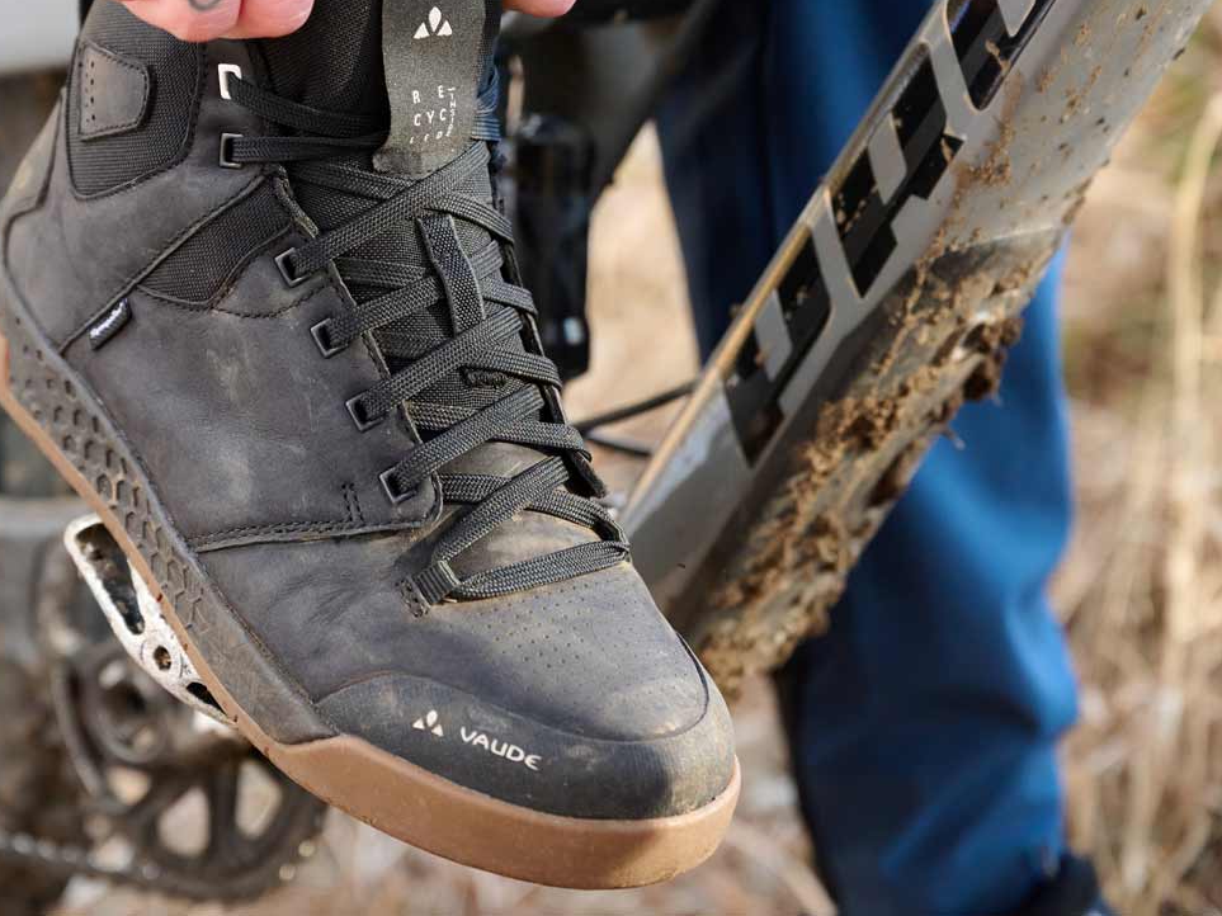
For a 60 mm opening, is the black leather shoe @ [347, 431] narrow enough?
no
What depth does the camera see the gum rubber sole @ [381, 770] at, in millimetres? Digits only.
586
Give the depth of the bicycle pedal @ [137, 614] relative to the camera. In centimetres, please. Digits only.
66.5
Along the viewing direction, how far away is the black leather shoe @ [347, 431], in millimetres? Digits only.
607
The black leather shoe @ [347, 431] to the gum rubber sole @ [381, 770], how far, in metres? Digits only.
0.089
